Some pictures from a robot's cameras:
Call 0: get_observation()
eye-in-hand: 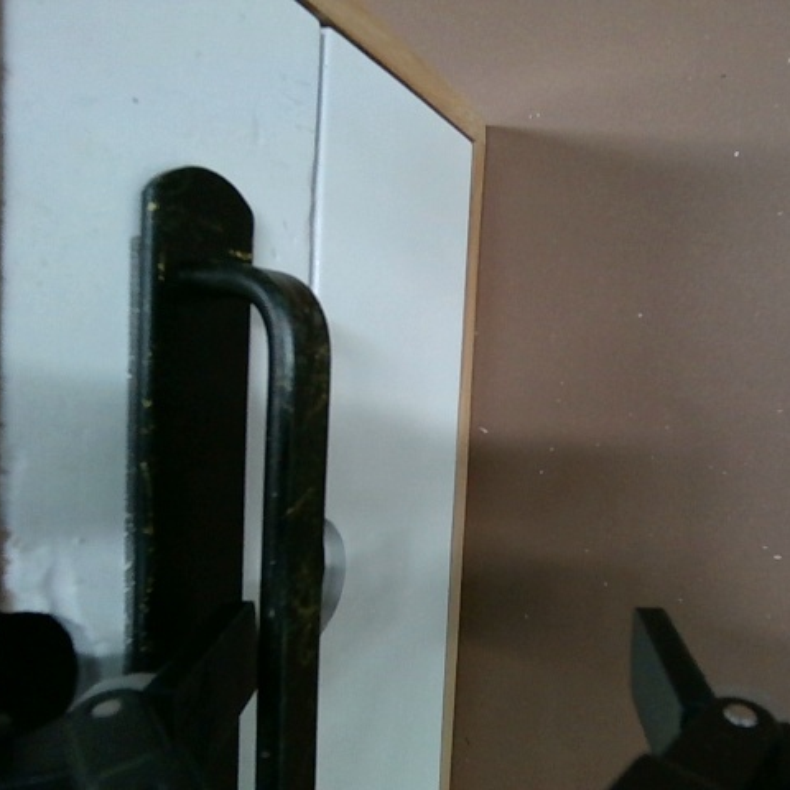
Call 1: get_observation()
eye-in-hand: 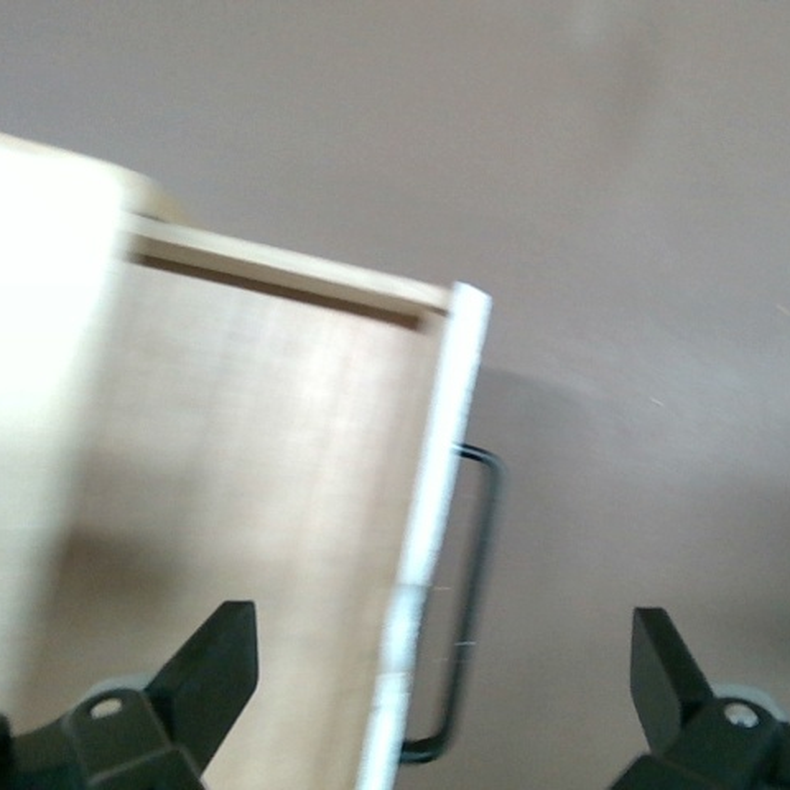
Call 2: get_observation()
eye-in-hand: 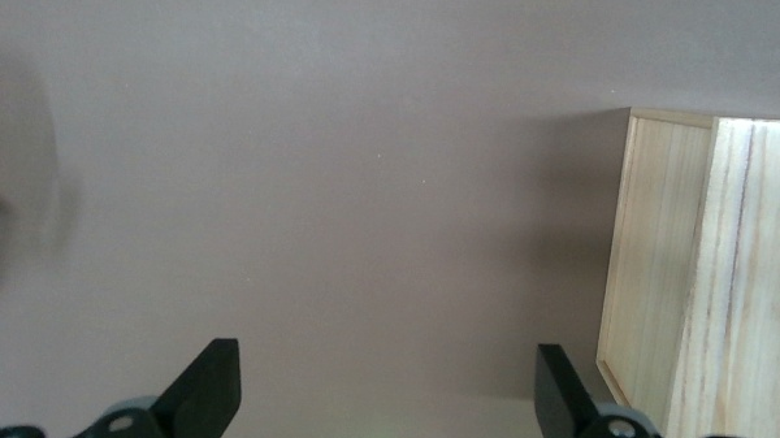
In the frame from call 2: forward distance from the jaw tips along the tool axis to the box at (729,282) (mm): 268
